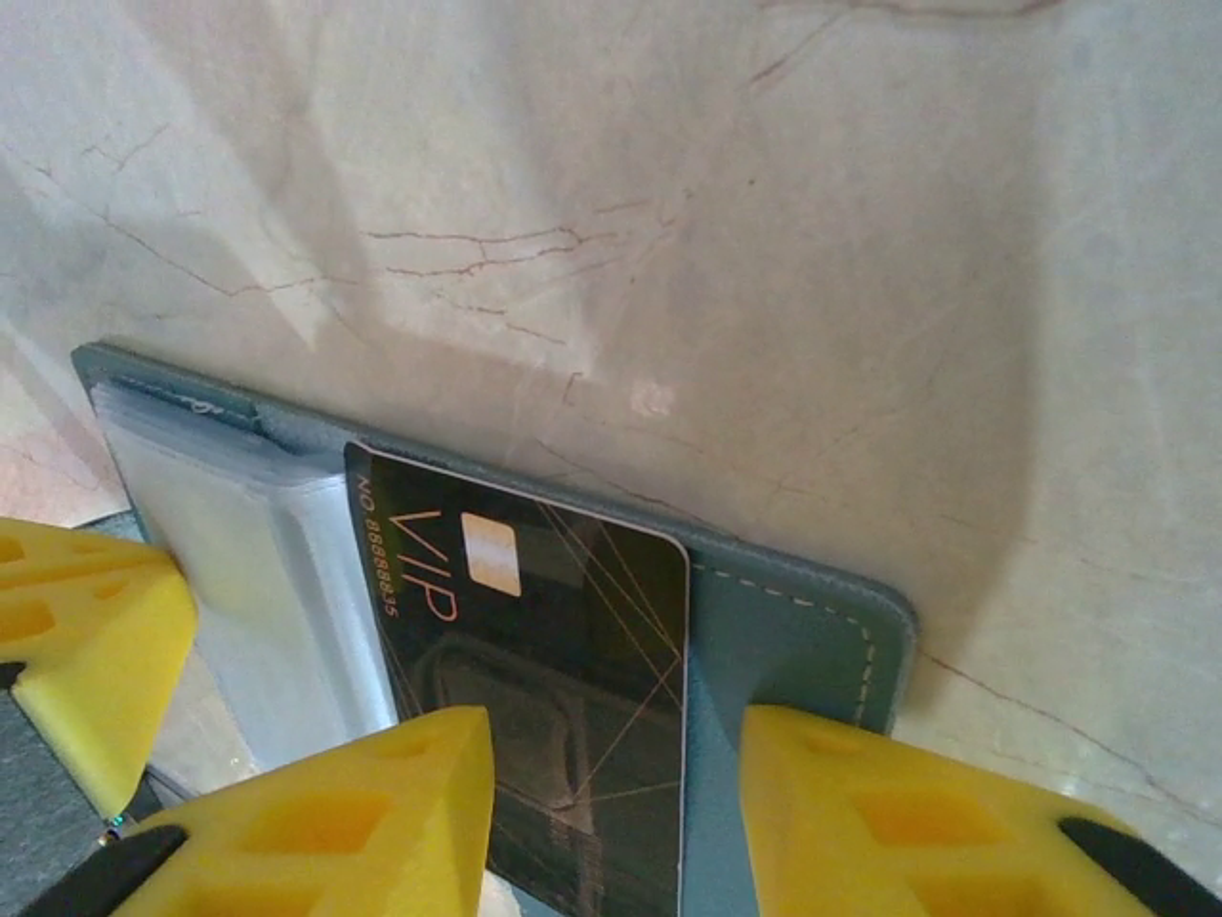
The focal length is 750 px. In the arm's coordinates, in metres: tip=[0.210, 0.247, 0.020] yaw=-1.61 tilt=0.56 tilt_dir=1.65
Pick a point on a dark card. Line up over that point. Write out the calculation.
Dark card: pixel (531, 610)
Spot straight below the gripper: (633, 718)
Gap right in the picture ≈ -0.015 m
Gap up in the picture ≈ 0.012 m
Picture right, in the arm's axes = (cos(yaw), sin(yaw)) = (cos(-1.61), sin(-1.61)) = (-0.039, -0.999)
Picture up, in the arm's axes = (-sin(yaw), cos(yaw)) = (0.999, -0.039)
Move = gap right × picture right + gap up × picture up = -0.015 × (-0.039, -0.999) + 0.012 × (0.999, -0.039) = (0.013, 0.015) m
Target = tip + move = (0.210, 0.247) + (0.013, 0.015) = (0.223, 0.262) m
Length of the move = √(0.013² + 0.015²) = 0.01985 m
Lined up before moving (within 0.02 m)? 0.01985 < 0.02, so yes
